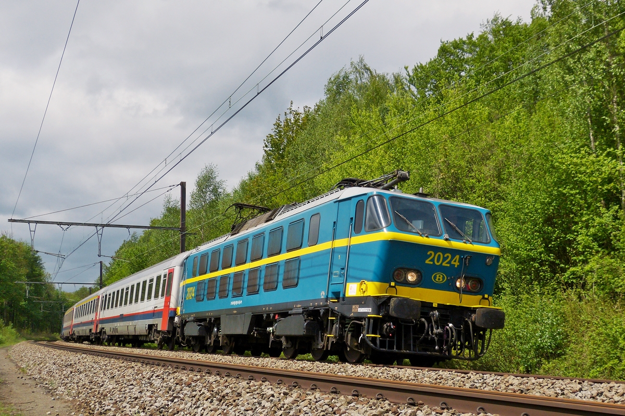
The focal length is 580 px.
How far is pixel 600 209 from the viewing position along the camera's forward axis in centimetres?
1700

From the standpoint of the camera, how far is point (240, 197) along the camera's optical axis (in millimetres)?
50438

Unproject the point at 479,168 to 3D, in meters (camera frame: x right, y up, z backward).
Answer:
(6.92, 1.65, -23.81)

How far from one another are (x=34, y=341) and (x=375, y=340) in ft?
148

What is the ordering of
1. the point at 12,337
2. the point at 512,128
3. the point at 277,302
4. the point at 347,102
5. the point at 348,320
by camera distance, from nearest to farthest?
the point at 348,320
the point at 277,302
the point at 512,128
the point at 347,102
the point at 12,337

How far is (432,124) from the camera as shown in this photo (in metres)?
26.2

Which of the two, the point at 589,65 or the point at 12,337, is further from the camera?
the point at 12,337

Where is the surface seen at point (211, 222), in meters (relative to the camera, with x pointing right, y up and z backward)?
(-8.68, -1.27, -49.34)

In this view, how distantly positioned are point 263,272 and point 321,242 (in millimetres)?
2964

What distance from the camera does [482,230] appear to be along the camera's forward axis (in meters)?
11.7

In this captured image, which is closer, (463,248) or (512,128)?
(463,248)

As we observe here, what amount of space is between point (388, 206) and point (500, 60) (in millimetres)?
33845

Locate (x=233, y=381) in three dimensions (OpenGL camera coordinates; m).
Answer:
(-1.21, -2.65, -8.80)

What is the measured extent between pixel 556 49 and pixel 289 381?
64.3 feet

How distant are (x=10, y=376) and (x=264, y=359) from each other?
8245 millimetres

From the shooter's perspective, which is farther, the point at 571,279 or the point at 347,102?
the point at 347,102

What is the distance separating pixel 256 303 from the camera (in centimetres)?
1453

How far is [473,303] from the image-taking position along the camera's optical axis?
1098 cm

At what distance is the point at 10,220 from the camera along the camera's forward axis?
25.1 metres

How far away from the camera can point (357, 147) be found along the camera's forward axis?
97.5 ft

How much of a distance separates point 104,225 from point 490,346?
1928 centimetres

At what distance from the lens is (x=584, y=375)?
1156 centimetres

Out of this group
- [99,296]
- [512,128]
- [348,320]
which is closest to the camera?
[348,320]
